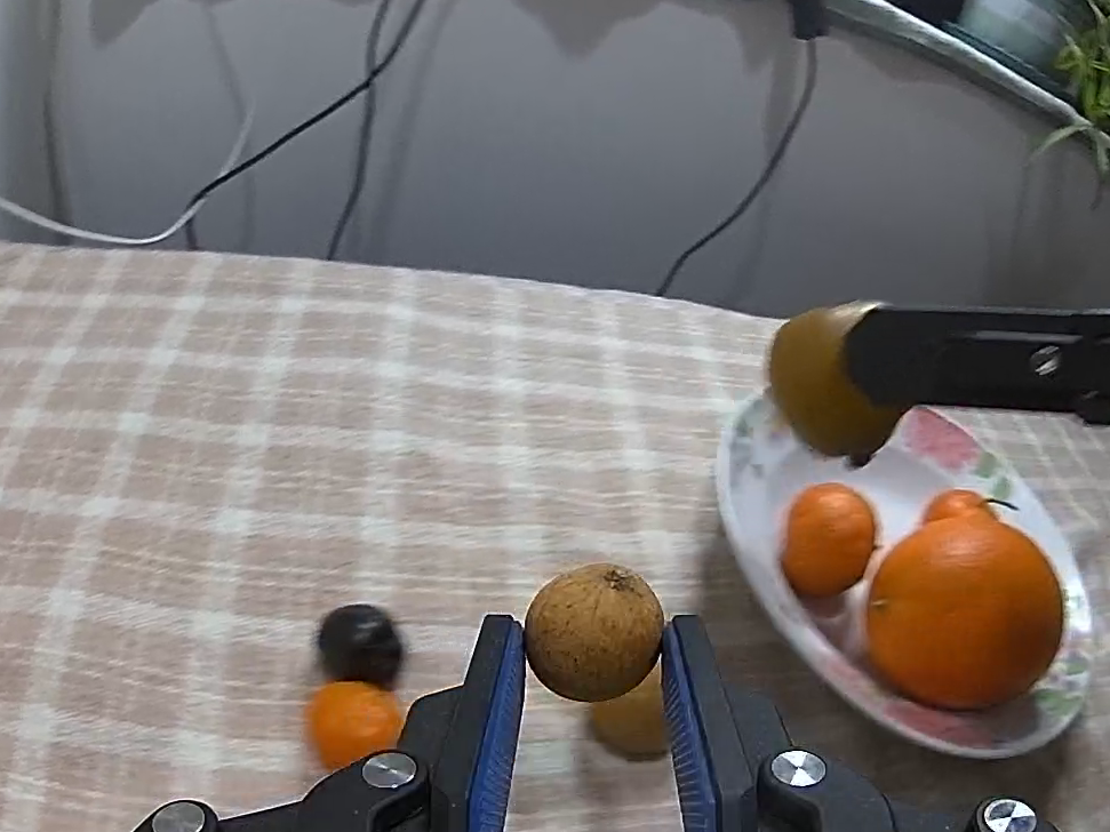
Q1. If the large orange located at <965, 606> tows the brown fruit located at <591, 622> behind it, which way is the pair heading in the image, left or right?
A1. right

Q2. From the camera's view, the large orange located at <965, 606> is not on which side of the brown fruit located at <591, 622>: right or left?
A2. left

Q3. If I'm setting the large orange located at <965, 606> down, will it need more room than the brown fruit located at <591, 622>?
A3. yes

